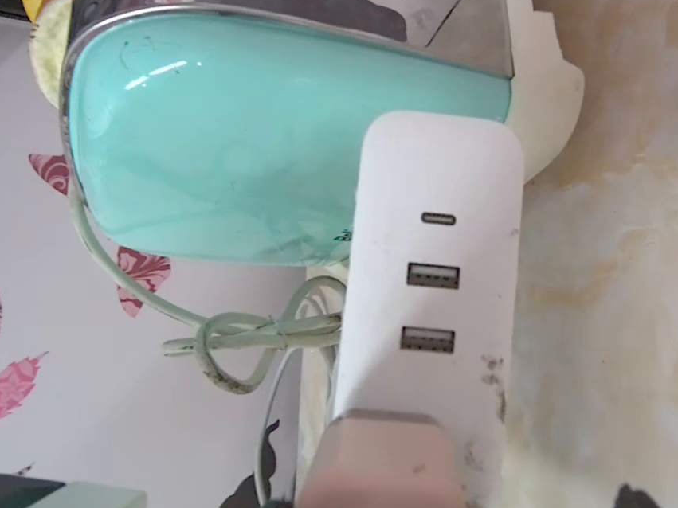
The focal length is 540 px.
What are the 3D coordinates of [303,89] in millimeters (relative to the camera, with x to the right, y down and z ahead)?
(-11, -54, 193)

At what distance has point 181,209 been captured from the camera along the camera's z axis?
0.284 m

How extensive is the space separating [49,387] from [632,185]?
58.1 cm

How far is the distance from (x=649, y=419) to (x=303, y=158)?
0.550 ft

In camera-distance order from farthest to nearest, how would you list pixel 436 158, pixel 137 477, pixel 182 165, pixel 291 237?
1. pixel 137 477
2. pixel 291 237
3. pixel 182 165
4. pixel 436 158

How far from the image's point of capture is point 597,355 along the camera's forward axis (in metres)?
0.206

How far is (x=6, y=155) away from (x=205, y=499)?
1.263 feet

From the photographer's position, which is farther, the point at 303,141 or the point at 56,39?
the point at 56,39

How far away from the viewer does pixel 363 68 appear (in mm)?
188

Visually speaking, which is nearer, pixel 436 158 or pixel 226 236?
pixel 436 158

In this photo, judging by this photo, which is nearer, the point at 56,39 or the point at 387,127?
the point at 387,127

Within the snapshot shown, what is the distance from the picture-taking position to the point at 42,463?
1.970 ft

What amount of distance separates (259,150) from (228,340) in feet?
0.400

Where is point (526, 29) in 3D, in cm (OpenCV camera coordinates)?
(7.7, -8.7, 20.5)

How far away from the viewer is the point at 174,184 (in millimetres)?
259

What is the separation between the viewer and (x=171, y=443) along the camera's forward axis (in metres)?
0.637

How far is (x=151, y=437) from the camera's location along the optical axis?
2.068 ft

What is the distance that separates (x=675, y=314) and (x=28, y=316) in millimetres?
587

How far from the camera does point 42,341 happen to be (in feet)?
1.960

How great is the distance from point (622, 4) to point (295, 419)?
57.2cm

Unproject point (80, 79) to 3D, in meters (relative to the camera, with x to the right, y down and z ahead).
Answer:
(-0.087, -0.058, 0.207)

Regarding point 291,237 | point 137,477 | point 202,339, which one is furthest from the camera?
point 137,477

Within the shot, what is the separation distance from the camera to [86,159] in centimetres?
25.3
